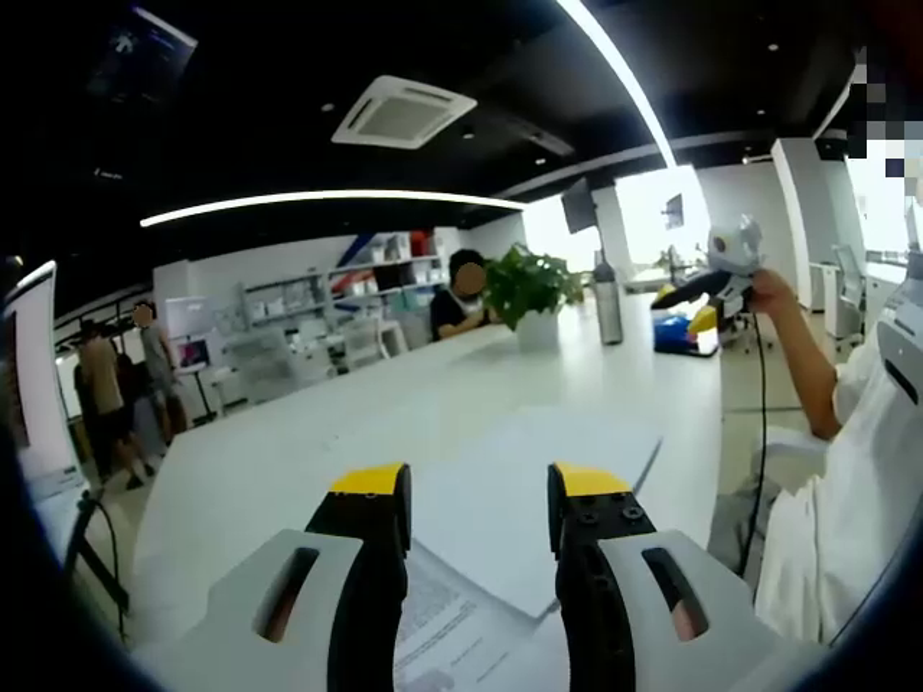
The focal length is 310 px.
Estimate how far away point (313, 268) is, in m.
4.687
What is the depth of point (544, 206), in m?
5.751
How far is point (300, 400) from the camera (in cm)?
90.4
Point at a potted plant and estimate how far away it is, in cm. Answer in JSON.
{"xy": [530, 284], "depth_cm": 87.8}
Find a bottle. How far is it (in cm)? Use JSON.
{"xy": [603, 274], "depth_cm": 81.1}
